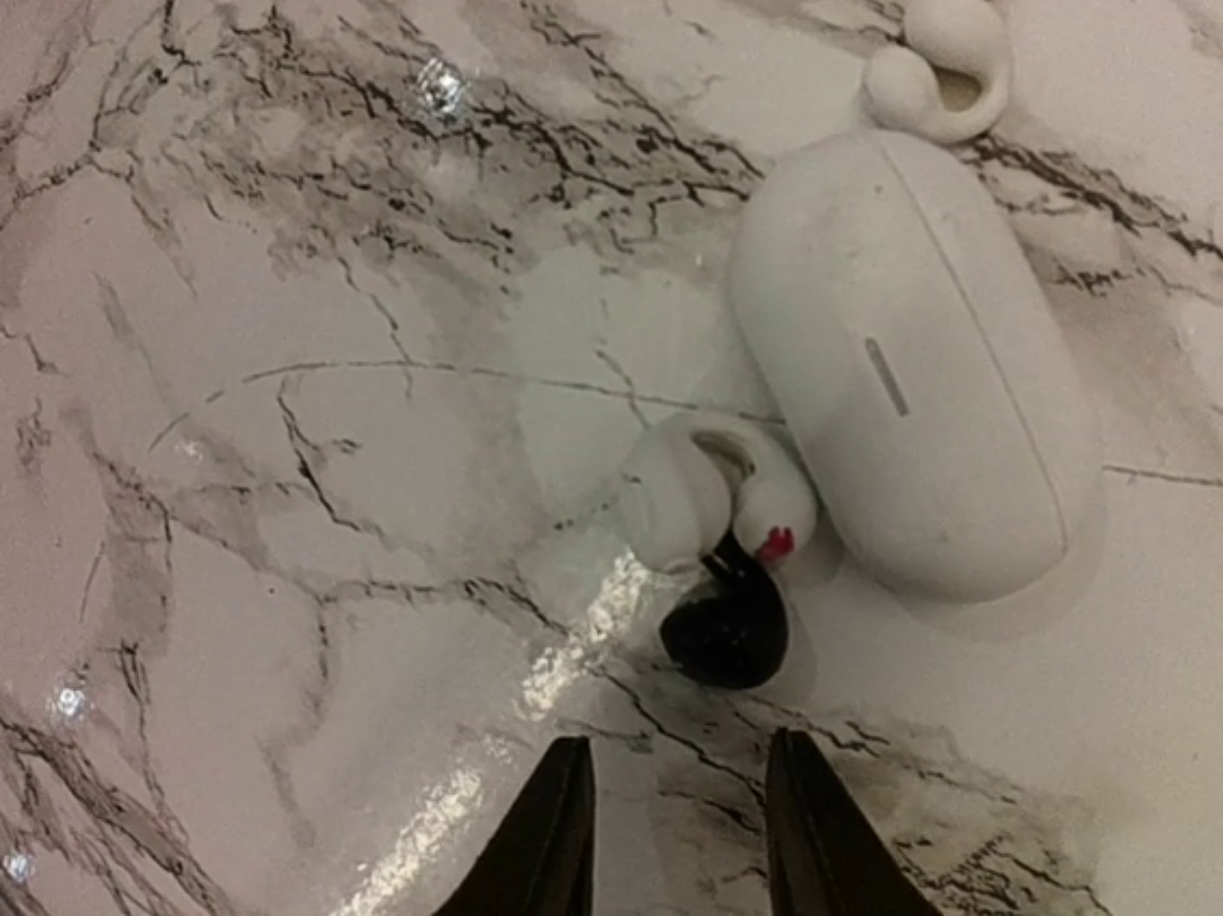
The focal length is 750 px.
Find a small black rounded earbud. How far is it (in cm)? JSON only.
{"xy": [724, 635], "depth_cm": 10.3}
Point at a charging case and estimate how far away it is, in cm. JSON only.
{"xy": [892, 310], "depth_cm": 8.8}
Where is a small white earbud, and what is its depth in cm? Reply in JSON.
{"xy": [955, 29], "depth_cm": 10.2}
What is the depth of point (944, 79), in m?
0.110
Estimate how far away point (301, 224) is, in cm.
12.4
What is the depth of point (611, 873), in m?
0.109
